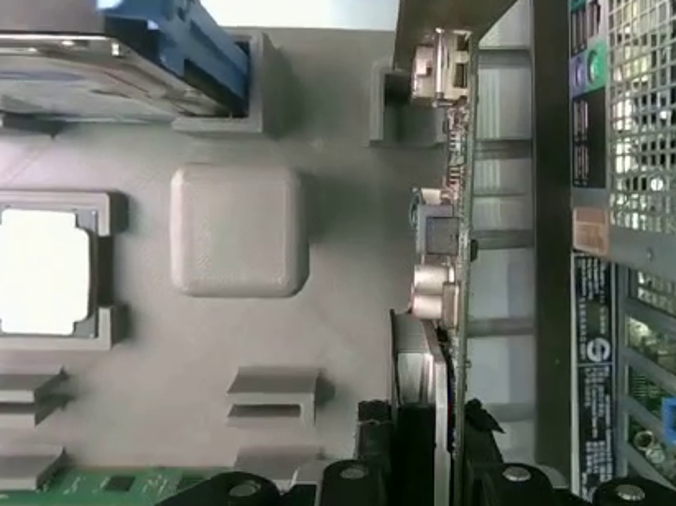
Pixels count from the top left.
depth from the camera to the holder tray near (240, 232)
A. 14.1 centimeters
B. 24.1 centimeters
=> A
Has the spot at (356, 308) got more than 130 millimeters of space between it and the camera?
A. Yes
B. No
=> A
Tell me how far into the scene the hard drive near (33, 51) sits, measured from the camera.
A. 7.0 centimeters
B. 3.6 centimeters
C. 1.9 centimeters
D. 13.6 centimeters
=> D
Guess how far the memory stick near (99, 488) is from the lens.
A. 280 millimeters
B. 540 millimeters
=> A
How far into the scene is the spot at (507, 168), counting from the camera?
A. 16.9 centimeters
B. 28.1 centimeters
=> B
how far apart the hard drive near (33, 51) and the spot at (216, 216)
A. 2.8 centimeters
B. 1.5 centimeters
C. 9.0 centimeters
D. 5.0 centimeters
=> D
